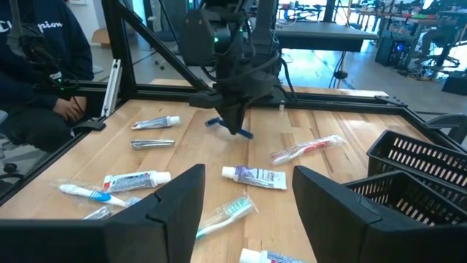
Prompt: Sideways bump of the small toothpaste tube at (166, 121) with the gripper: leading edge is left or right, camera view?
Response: left

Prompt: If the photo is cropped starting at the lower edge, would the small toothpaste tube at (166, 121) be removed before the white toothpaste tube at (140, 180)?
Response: no

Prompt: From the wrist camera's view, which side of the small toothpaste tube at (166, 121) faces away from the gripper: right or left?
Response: left

